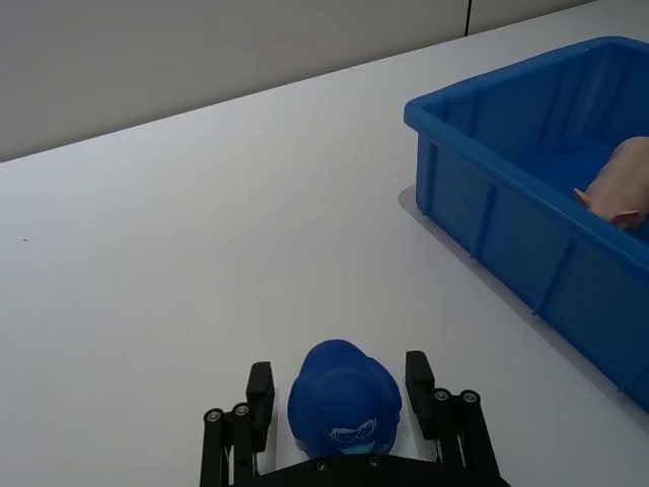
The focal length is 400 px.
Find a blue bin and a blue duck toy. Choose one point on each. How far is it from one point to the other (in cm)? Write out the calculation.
Blue bin: at (519, 134), depth ≈ 27.6 cm
Blue duck toy: at (343, 400), depth ≈ 13.3 cm
Offset across the image ≈ 18.0 cm
Depth offset = 27.6 - 13.3 = 14.3 cm
Distance = √(offset across the image² + depth offset²) = √(18.0² + 14.3²) = 23.0 cm
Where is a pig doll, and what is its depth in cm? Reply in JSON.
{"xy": [616, 197], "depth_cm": 18.7}
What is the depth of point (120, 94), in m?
0.383
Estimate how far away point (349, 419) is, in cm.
13.1
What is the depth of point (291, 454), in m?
0.164
